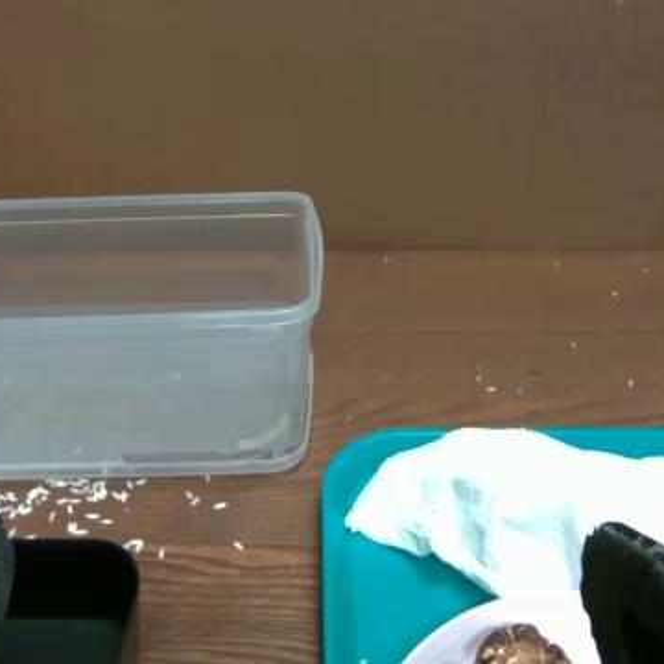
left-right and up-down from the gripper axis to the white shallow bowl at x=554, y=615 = Right 10.2 centimetres / down 13.4 centimetres.
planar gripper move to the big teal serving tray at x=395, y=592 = Right 4.3 centimetres / down 15.0 centimetres.
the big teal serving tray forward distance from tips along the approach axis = 11.9 centimetres.
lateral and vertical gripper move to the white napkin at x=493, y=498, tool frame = Right 8.5 centimetres / down 10.9 centimetres.
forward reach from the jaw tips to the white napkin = 13.4 centimetres.
